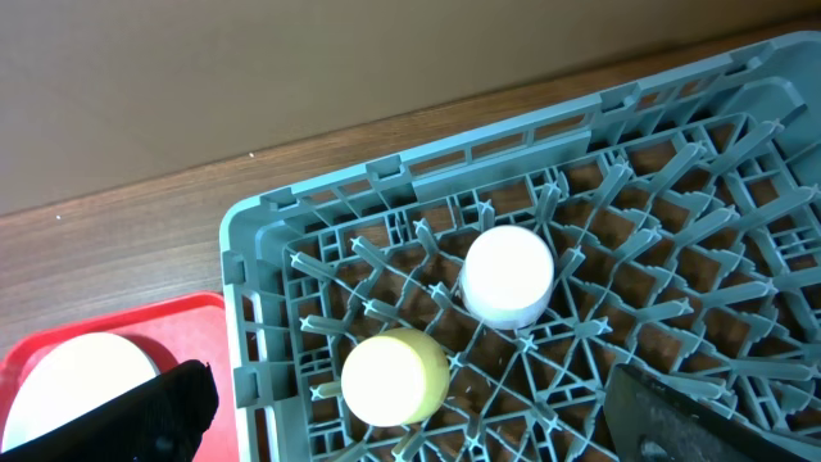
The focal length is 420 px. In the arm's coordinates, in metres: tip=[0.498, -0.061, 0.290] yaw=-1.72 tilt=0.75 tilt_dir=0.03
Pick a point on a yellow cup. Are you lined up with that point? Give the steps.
Yellow cup: at (394, 376)
Spot straight below the gripper: (460, 367)
Offset right in the picture ≈ -0.038 m
Offset up in the picture ≈ -0.005 m
Picture right, in the arm's axes = (cos(yaw), sin(yaw)) = (cos(-1.72), sin(-1.72)) = (-0.149, -0.989)
Picture up, in the arm's axes = (-sin(yaw), cos(yaw)) = (0.989, -0.149)
Move = offset right × picture right + offset up × picture up = -0.038 × (-0.149, -0.989) + (-0.005) × (0.989, -0.149) = (0.001, 0.038) m
Goal = tip + move = (0.498, -0.061) + (0.001, 0.038) = (0.499, -0.023) m
Distance to move = √(0.001² + 0.038²) = 0.038 m
Lined up (within 0.02 m)? 0.038 ≥ 0.02, so no
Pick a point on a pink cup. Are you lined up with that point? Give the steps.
Pink cup: at (506, 277)
Spot straight below the gripper: (460, 367)
Offset right in the picture ≈ 0.037 m
Offset up in the picture ≈ 0.058 m
Picture right, in the arm's axes = (cos(yaw), sin(yaw)) = (cos(-1.72), sin(-1.72)) = (-0.149, -0.989)
Picture up, in the arm's axes = (-sin(yaw), cos(yaw)) = (0.989, -0.149)
Move = offset right × picture right + offset up × picture up = 0.037 × (-0.149, -0.989) + 0.058 × (0.989, -0.149) = (0.052, -0.045) m
Goal = tip + move = (0.498, -0.061) + (0.052, -0.045) = (0.550, -0.106) m
Distance to move = √(0.052² + (-0.045)²) = 0.069 m
Lined up (within 0.02 m)? 0.069 ≥ 0.02, so no
